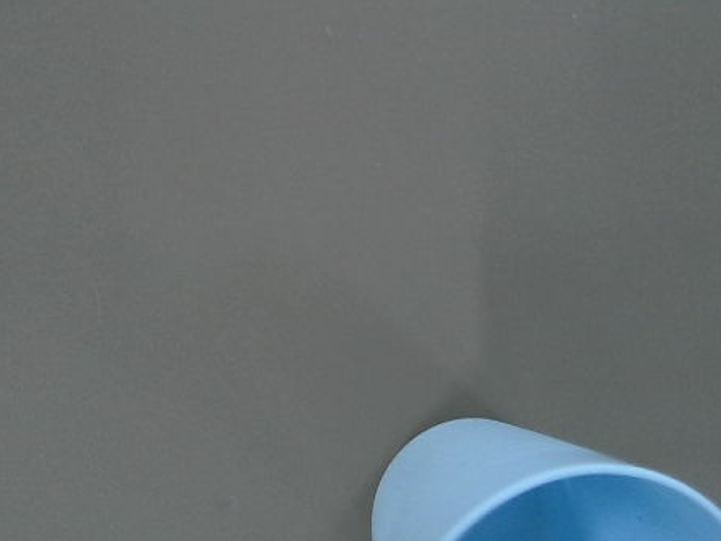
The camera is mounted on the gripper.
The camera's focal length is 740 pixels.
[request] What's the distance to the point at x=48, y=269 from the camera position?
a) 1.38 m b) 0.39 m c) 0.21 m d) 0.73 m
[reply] c
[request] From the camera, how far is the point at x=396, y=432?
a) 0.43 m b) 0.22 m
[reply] b
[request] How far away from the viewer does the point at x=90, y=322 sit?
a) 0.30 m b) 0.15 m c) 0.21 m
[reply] c
